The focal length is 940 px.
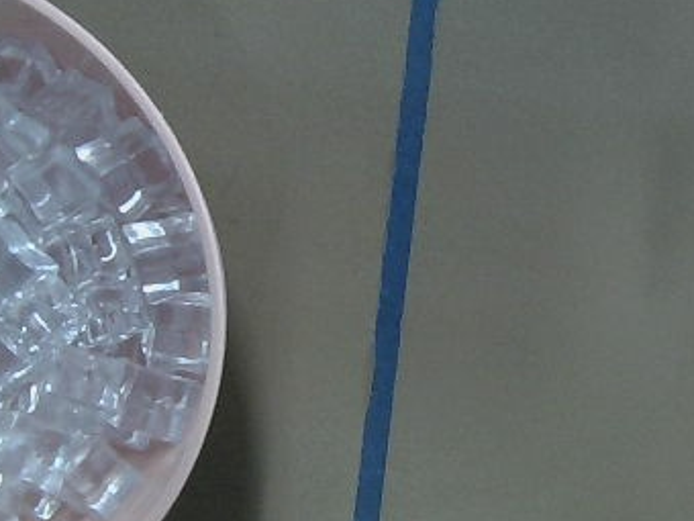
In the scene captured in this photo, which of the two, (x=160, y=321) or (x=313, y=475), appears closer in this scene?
(x=160, y=321)

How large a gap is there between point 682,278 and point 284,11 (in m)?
0.180

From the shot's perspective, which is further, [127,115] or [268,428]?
[268,428]

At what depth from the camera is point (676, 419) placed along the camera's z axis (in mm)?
352

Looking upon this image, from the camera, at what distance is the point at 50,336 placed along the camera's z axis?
31.8 cm

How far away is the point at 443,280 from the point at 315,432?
0.252ft

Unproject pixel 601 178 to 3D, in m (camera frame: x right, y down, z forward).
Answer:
(0.096, -0.031, 0.352)

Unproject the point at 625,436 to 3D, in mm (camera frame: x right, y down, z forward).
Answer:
(108, 68, 354)

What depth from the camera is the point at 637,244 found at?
0.352 metres

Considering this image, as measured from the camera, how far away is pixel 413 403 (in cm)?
36.1

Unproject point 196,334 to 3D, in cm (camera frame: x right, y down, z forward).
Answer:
(-4.8, 2.4, 31.3)

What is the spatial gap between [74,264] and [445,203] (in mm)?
134

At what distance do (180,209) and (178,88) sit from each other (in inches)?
2.75

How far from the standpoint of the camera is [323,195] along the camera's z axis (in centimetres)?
36.2

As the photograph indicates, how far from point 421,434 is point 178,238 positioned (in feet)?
0.394

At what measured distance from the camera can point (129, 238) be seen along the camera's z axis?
31.6cm

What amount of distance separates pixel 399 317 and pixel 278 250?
2.06 inches

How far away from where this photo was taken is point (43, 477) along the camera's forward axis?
0.322 m

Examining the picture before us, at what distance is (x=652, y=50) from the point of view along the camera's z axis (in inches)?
13.75

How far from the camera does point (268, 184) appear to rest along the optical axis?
364 millimetres

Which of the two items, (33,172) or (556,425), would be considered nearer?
(33,172)
